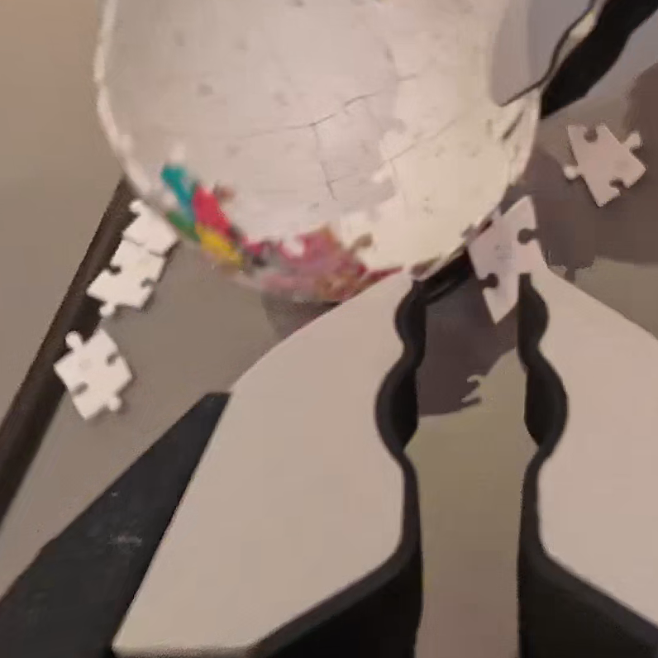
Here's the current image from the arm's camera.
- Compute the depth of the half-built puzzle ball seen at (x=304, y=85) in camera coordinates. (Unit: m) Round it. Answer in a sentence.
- The distance between the lens and the half-built puzzle ball seen at (x=304, y=85) is 0.27 meters.
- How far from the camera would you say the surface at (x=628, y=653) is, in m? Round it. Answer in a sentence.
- The camera sees the surface at (x=628, y=653) at a depth of 0.06 meters.
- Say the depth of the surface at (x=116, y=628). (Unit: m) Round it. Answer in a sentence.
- The camera sees the surface at (x=116, y=628) at a depth of 0.07 meters.
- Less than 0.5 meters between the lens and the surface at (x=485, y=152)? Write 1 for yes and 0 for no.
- 1
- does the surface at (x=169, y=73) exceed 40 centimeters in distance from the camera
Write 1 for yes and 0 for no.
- 0
